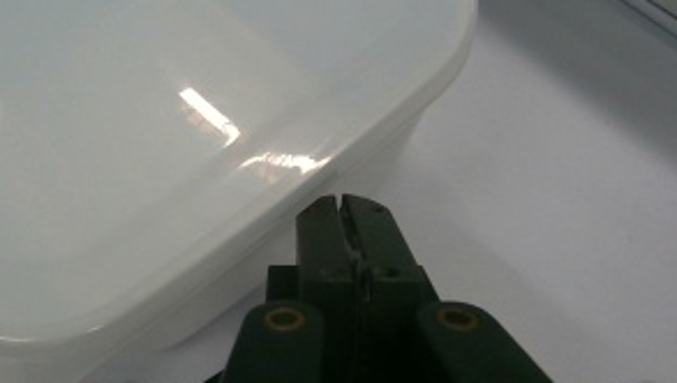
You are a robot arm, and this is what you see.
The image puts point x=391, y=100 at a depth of ten centimetres.
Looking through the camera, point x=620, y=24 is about nineteen centimetres away.
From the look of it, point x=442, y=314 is seven centimetres from the camera.
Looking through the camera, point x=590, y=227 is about sixteen centimetres away.
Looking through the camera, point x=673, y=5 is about eighteen centimetres away.
